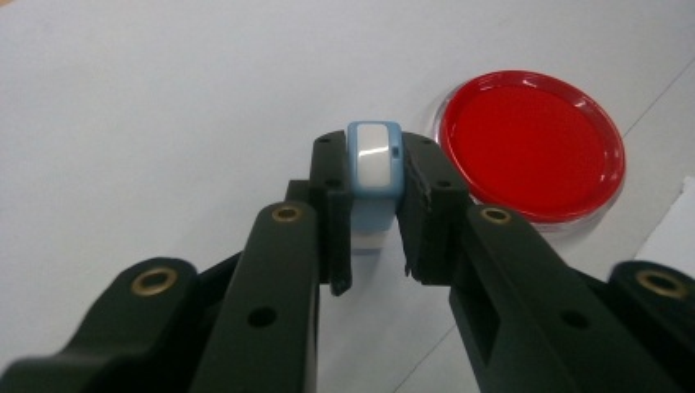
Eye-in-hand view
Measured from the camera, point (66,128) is 0.169 meters away.
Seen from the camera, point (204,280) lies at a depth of 0.073 meters.
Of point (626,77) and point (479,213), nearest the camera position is point (479,213).
